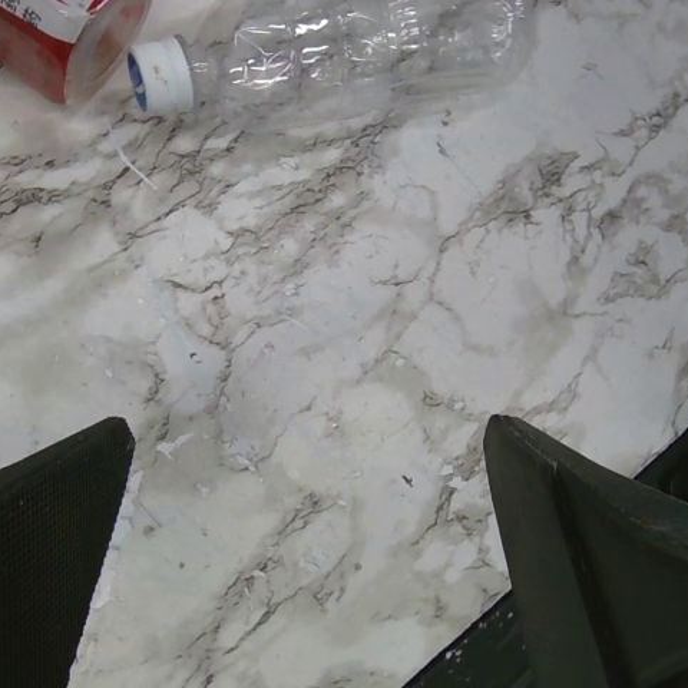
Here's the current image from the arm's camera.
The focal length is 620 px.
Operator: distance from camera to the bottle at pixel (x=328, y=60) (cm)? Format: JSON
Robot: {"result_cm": 35}
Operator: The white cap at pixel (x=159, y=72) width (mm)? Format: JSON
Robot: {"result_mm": 24}
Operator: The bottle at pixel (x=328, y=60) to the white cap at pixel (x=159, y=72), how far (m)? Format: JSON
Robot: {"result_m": 0.12}
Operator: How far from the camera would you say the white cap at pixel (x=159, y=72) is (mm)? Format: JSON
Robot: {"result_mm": 262}
